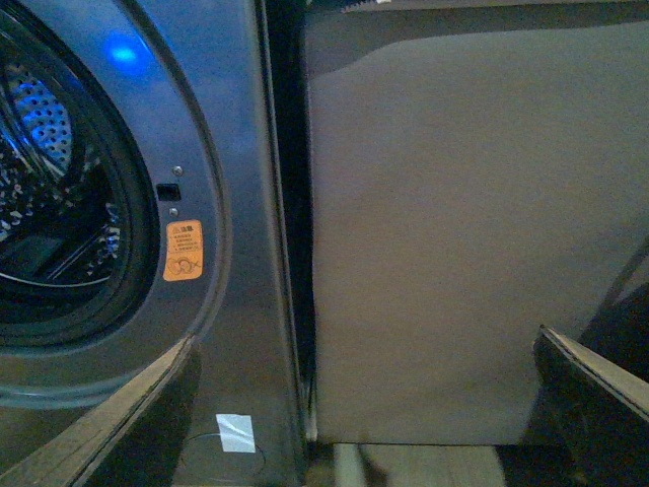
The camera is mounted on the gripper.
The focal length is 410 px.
how much distance between gripper fingers and the machine at <229, 152>
Answer in centimetres. No need to be exact.
24 centimetres
